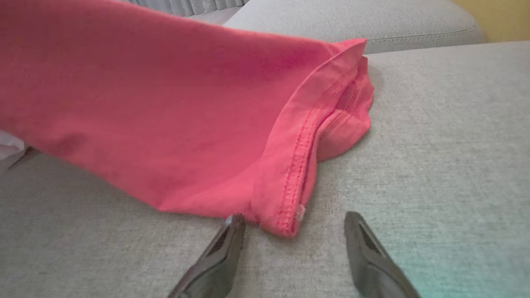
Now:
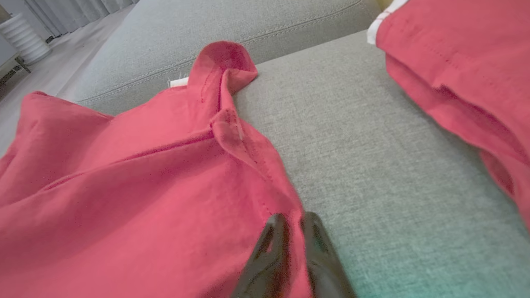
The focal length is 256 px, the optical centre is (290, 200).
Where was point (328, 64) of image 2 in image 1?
[481, 52]
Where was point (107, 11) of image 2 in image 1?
[193, 12]
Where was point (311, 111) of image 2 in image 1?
[484, 72]
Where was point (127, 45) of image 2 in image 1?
[254, 27]
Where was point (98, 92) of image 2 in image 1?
hidden
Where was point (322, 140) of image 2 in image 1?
[504, 88]
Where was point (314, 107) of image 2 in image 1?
[486, 71]
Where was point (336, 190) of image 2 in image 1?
out of view
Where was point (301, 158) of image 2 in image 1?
[491, 95]
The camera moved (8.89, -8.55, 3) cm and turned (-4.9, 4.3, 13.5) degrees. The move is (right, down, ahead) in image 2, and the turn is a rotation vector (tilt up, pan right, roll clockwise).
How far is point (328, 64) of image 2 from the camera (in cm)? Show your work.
Same point in image 1: (481, 52)
Lens distortion: too large to triangulate
Depth ~ 19.1 cm
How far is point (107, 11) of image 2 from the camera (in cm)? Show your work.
Same point in image 1: (193, 12)
Lens distortion: too large to triangulate
Depth ~ 267.2 cm
